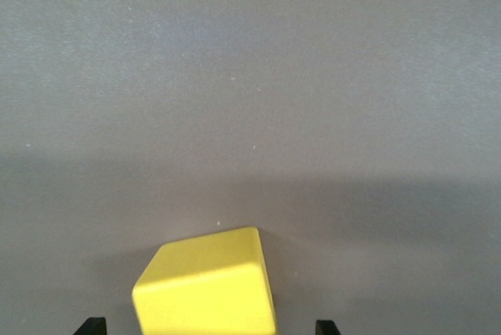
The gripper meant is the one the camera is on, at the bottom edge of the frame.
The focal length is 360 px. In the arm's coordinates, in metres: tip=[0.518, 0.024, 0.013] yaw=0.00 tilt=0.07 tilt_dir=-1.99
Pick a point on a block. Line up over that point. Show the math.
Block: at (206, 311)
Where the gripper would land: (214, 328)
Gap right in the picture ≈ 0.000 m
Gap up in the picture ≈ 0.025 m
Picture right, in the arm's axes = (cos(yaw), sin(yaw)) = (cos(0.00), sin(0.00)) = (1.000, 0.000)
Picture up, in the arm's axes = (-sin(yaw), cos(yaw)) = (0.000, 1.000)
Move = gap right · picture right + gap up · picture up = 0.000 · (1.000, 0.000) + 0.025 · (0.000, 1.000) = (0.000, 0.025) m
New position = tip + move = (0.518, 0.024) + (0.000, 0.025) = (0.518, 0.049) m
Distance to move = √(0.000² + 0.025²) = 0.025 m
Lined up before moving (within 0.02 m)? 0.025 ≥ 0.02, so no
